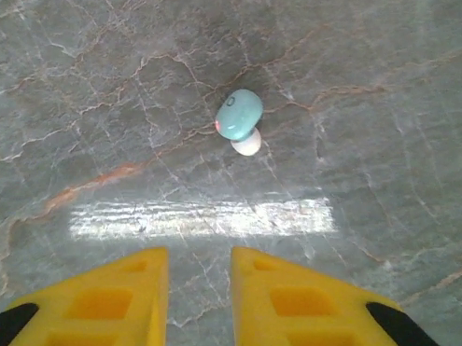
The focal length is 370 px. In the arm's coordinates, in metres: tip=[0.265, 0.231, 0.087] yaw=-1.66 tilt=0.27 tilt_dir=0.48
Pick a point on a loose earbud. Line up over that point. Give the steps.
Loose earbud: at (238, 118)
Going straight down, the gripper lands at: (223, 169)
Error right in the picture ≈ 0.006 m
Error up in the picture ≈ 0.026 m
Picture right, in the arm's axes = (cos(yaw), sin(yaw)) = (cos(-1.66), sin(-1.66)) = (-0.089, -0.996)
Picture up, in the arm's axes = (-sin(yaw), cos(yaw)) = (0.996, -0.089)
Move = error right × picture right + error up × picture up = 0.006 × (-0.089, -0.996) + 0.026 × (0.996, -0.089) = (0.025, -0.008) m
Goal = tip + move = (0.265, 0.231) + (0.025, -0.008) = (0.290, 0.223) m
Length of the move = √(0.025² + (-0.008)²) = 0.026 m
Already lined up (within 0.02 m)? 0.026 ≥ 0.02, so no
